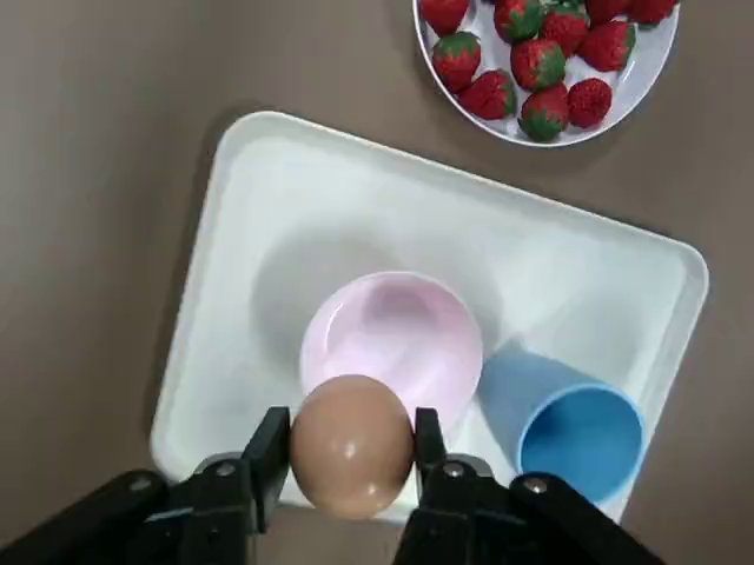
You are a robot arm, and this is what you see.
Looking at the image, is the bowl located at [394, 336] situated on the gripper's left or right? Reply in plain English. Easy: right.
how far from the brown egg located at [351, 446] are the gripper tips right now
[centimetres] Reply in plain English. 2.7 centimetres, roughly.
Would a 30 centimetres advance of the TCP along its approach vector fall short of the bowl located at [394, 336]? no
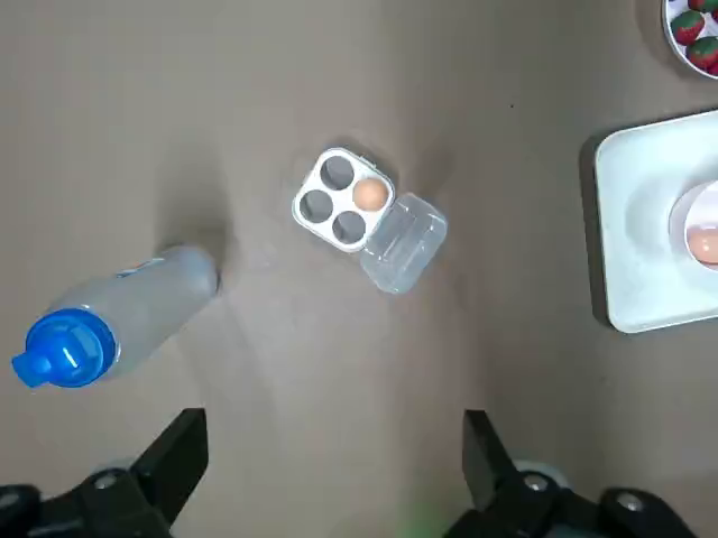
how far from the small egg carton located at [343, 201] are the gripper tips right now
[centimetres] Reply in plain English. 38.7 centimetres, roughly.
